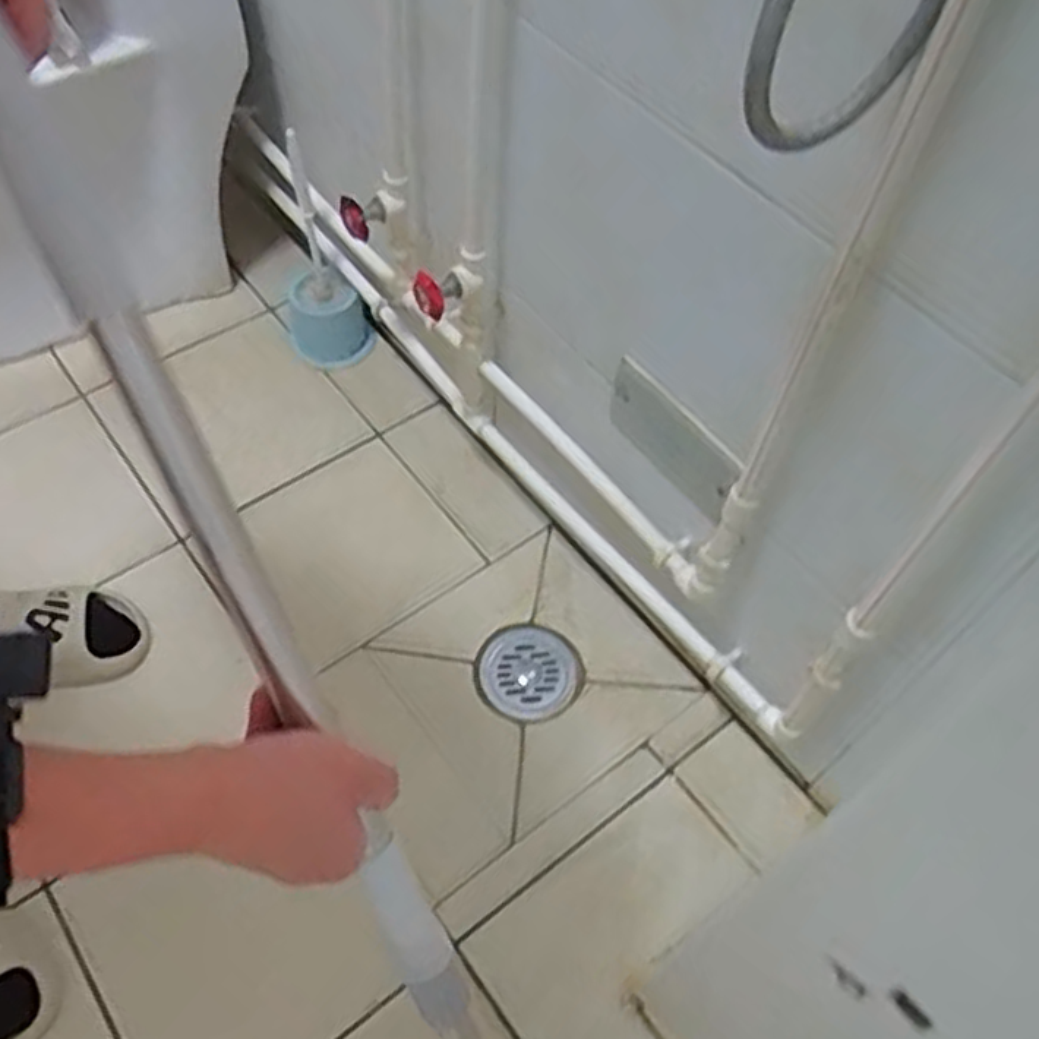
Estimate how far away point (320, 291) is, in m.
1.237
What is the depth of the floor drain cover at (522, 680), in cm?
112.6
